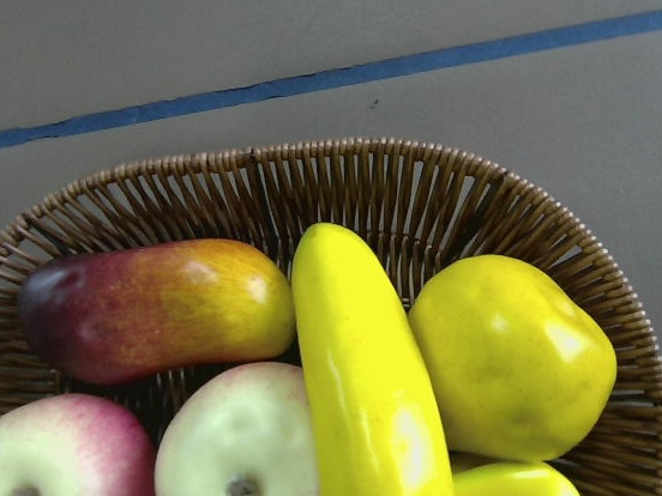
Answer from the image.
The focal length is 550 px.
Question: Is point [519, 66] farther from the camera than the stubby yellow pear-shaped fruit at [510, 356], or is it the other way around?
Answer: point [519, 66]

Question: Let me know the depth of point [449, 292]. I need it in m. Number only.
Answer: 0.201

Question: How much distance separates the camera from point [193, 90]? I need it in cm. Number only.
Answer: 29.8

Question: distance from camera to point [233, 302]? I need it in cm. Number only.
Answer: 21.8

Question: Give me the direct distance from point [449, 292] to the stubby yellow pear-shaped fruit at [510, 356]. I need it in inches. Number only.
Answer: 1.2

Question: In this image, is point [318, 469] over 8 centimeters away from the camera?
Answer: Yes

